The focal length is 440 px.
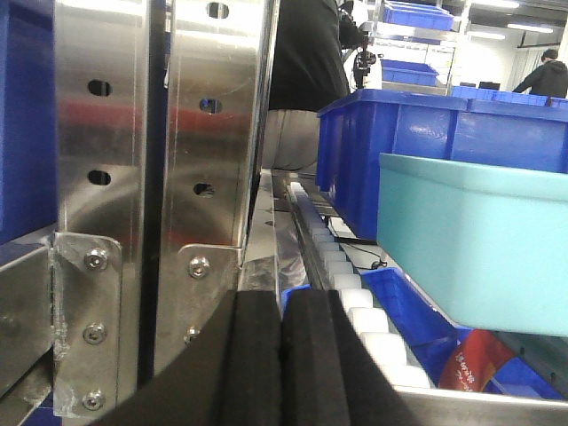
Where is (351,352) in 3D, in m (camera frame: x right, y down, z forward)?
(0.017, 0.033, 0.092)

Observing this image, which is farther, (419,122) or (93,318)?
(419,122)

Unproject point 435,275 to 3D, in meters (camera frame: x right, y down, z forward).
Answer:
(0.123, 0.062, 0.333)

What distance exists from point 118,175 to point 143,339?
11.3 centimetres

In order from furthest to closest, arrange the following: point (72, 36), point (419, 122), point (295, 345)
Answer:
point (419, 122)
point (72, 36)
point (295, 345)

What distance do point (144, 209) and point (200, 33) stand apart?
10.3cm

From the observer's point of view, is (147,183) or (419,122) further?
(419,122)

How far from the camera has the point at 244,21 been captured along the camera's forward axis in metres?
0.235

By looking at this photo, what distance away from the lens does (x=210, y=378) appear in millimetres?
81

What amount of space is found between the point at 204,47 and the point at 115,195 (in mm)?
96

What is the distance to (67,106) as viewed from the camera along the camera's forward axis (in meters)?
0.241

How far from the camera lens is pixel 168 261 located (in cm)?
27.1

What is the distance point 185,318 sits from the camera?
284mm

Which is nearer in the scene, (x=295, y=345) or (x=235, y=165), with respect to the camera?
(x=295, y=345)

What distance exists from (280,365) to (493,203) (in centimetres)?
24.1

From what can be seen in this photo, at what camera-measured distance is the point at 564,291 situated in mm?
288

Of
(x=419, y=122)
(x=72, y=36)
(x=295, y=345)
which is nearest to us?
(x=295, y=345)

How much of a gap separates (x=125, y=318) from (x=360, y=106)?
1.245 ft

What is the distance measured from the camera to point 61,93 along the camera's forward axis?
0.788 ft

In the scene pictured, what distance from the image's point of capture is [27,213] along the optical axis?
0.975 feet

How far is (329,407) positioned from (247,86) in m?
0.196

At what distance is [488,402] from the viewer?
234 millimetres

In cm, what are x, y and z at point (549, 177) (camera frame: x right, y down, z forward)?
(16.8, -0.9, 26.7)
